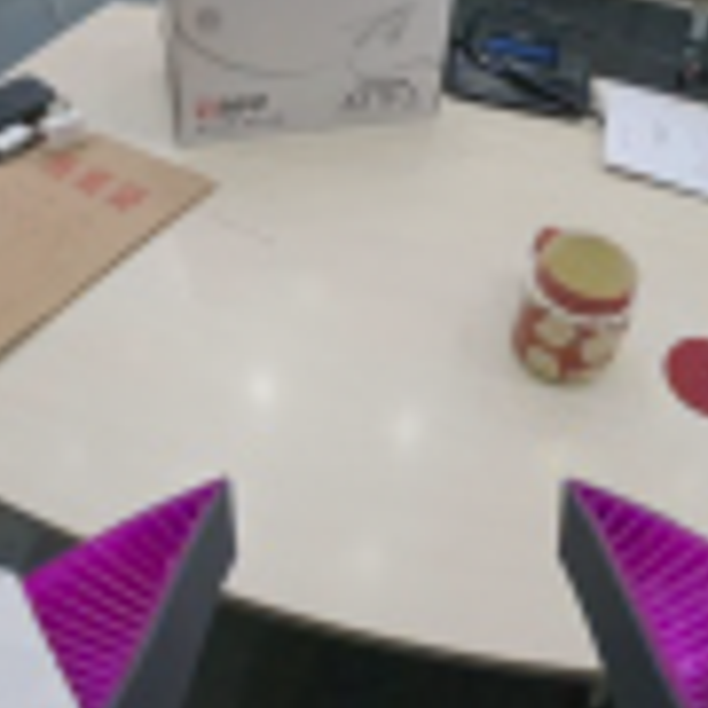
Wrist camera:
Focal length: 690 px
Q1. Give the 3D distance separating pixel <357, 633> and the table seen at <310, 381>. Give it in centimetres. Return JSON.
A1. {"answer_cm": 20}

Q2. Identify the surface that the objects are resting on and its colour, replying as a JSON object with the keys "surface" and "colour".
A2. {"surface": "table", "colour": "cream"}

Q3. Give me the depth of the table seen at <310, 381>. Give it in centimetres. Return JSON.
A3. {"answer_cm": 52}

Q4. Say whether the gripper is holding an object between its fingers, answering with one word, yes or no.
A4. No

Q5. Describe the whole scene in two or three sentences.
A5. A pale, glossy tabletop holds a small red and cream patterned container with a yellowish-green top, a brown envelope-like item with red markings, and a large light grey box at the back. A dark object and a white card-like item are at the upper right, and part of a flat red shape shows at the right edge. Two gripper fingers with ridged purple inner surfaces reach in from the bottom corners.

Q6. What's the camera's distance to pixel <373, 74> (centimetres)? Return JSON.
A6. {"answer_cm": 73}

